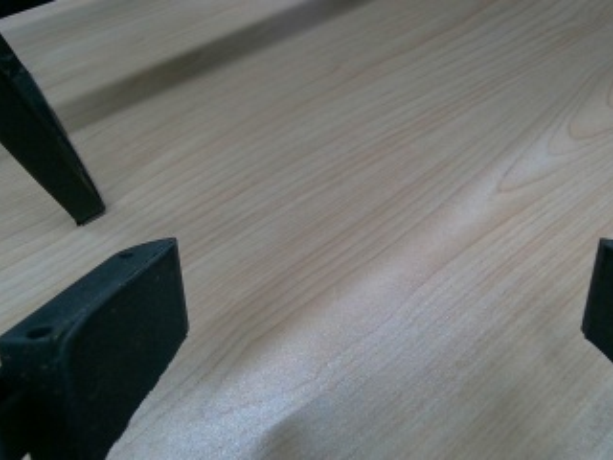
what depth is the spot at (274, 25) at
Roughly is fine. Say it as you would aloud.
Twenty-nine centimetres.

which one is more distant the spot at (41, 267) or the spot at (295, 104)
The spot at (295, 104).

Tell me the distance from the viewpoint to the spot at (499, 18). Roughly is fine. Say it as you would aloud.
Twenty-four centimetres.

Let me know the depth of the spot at (422, 18). Roughly is fine. Say it as you would aloud.
Twenty-six centimetres.

